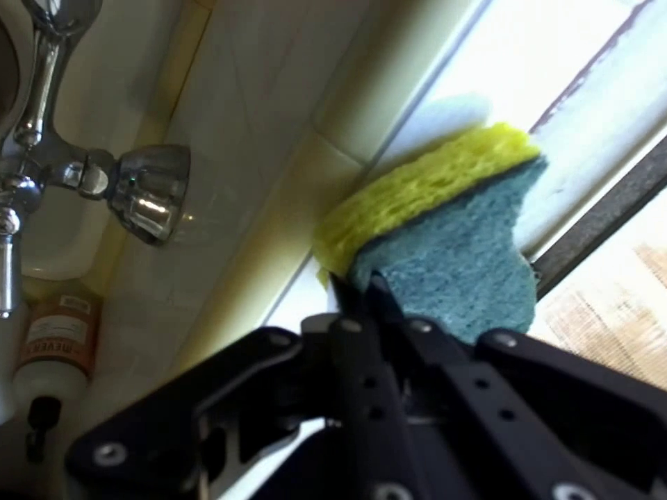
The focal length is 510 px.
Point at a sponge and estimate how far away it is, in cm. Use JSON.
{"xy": [455, 257], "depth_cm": 16.1}
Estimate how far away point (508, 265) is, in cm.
16.7
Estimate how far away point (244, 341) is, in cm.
11.9
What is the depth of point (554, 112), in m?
0.200
